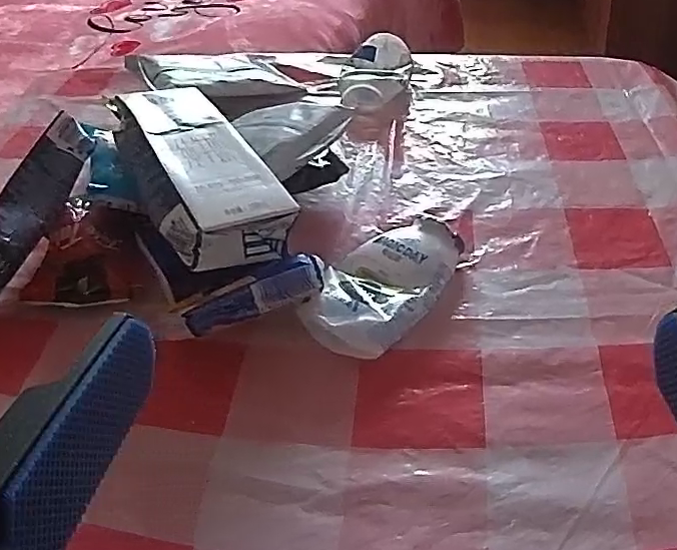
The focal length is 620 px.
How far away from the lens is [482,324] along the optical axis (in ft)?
1.002

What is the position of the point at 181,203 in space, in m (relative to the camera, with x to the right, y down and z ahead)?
(-0.073, -0.031, 0.282)

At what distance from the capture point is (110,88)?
54.8cm

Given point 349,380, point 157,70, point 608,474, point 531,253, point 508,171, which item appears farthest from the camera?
point 157,70

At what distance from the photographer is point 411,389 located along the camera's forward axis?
0.923ft

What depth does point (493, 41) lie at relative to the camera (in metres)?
1.953

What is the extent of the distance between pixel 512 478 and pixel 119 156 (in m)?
0.261

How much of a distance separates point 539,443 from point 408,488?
59mm

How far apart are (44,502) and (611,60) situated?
571mm

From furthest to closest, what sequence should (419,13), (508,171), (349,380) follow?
1. (419,13)
2. (508,171)
3. (349,380)

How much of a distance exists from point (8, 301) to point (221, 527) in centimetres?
20.2

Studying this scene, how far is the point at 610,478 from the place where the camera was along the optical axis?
23.2 cm

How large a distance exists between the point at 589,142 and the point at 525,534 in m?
0.299

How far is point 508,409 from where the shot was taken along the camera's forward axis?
26.7 centimetres

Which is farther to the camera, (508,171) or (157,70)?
(157,70)

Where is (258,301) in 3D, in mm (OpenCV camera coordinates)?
(-36, 12, 283)

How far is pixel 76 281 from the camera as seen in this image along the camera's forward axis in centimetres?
32.7

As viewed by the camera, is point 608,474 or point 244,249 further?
point 244,249

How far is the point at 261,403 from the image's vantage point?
0.927 feet

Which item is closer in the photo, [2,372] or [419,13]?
[2,372]

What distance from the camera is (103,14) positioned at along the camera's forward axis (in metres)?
1.002

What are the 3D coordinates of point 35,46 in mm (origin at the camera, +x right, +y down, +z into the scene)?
(-536, -363, 924)

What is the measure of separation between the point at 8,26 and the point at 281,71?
83.0cm
